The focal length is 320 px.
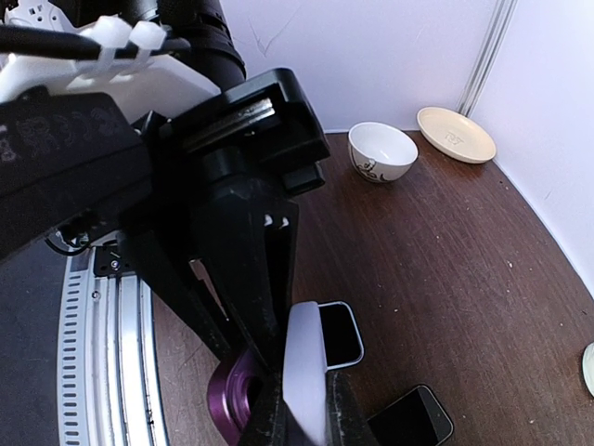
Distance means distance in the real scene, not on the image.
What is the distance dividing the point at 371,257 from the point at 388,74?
0.408m

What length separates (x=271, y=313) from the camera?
0.333 feet

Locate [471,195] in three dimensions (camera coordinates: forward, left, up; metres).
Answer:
(0.531, -0.319, 0.047)

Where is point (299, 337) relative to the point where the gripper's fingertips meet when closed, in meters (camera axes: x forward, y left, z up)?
(0.004, 0.002, 0.017)

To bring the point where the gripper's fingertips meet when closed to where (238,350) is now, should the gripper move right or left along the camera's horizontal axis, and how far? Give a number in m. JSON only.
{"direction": "left", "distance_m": 0.023}

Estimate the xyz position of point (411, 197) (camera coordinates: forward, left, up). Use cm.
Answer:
(50.5, -18.4, 3.9)

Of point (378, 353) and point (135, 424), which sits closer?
point (135, 424)

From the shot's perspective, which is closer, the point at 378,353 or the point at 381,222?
the point at 378,353

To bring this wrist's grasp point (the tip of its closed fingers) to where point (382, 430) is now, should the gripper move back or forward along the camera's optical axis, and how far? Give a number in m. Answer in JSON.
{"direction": "forward", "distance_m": 0.173}

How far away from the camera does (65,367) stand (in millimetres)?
261

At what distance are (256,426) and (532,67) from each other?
2.496ft

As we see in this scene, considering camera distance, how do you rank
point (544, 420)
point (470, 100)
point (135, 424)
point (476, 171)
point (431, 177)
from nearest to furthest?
1. point (135, 424)
2. point (544, 420)
3. point (431, 177)
4. point (476, 171)
5. point (470, 100)

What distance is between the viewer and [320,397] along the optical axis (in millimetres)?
73

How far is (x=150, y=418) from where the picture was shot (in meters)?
0.252

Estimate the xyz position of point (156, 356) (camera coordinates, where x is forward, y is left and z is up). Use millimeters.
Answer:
(297, 158, -147)

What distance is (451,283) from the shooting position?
401 mm

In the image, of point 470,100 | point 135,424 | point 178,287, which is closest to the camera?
point 178,287

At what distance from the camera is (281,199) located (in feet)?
0.403

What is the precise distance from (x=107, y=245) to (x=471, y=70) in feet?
2.712

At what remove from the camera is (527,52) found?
49.1 centimetres

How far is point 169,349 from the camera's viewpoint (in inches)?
11.99

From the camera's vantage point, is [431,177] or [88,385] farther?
[431,177]

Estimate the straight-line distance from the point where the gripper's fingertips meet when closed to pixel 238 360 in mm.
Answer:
24

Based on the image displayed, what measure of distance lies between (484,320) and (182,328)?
0.388 metres

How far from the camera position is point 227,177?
9.0 cm

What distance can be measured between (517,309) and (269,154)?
1.503 feet

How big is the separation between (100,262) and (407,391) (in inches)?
15.90
